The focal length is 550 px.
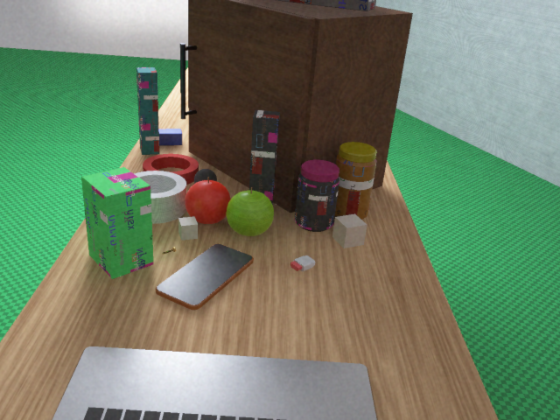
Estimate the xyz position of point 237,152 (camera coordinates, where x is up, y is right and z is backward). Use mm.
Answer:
(110, -82, -1057)

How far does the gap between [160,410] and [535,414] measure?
146.2cm

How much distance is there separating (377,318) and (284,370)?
17.3 centimetres

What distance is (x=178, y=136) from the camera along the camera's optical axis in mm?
1225

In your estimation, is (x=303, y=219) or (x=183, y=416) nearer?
(x=183, y=416)

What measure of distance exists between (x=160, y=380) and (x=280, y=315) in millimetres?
191

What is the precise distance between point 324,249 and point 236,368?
313mm

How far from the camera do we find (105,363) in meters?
0.606

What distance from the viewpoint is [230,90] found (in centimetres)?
102.3

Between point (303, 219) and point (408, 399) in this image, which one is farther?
point (303, 219)

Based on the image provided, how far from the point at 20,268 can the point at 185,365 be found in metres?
1.738

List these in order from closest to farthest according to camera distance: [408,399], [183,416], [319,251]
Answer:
[183,416]
[408,399]
[319,251]

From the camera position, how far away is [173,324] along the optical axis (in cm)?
69.2

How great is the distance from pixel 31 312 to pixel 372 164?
0.566 metres

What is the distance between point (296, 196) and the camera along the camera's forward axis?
0.970 meters

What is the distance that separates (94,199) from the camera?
73.7cm

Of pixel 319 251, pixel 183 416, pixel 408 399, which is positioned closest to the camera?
pixel 183 416

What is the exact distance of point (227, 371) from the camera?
0.611 m

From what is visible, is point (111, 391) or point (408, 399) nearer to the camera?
point (111, 391)

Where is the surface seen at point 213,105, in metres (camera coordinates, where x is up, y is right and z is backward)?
(0.206, -0.132, -1.080)

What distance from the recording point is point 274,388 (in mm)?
593

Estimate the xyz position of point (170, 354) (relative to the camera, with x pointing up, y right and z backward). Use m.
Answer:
(-0.166, -0.126, -0.627)

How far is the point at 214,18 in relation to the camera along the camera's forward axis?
3.297 ft
